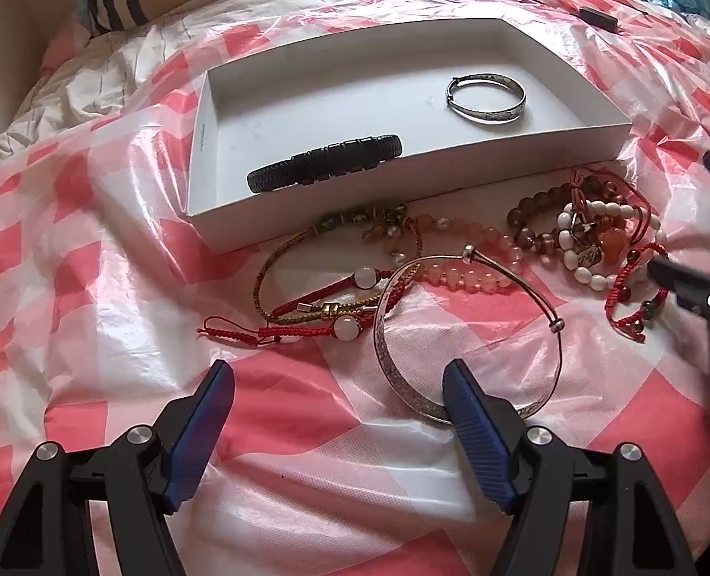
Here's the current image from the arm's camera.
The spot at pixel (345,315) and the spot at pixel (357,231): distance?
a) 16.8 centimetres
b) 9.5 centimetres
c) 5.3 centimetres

c

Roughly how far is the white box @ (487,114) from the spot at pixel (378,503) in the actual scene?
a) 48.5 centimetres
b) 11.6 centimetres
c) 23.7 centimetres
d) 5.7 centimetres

c

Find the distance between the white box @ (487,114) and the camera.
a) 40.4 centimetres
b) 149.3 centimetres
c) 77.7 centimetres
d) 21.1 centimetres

d

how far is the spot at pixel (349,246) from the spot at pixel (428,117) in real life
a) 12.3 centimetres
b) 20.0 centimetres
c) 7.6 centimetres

a

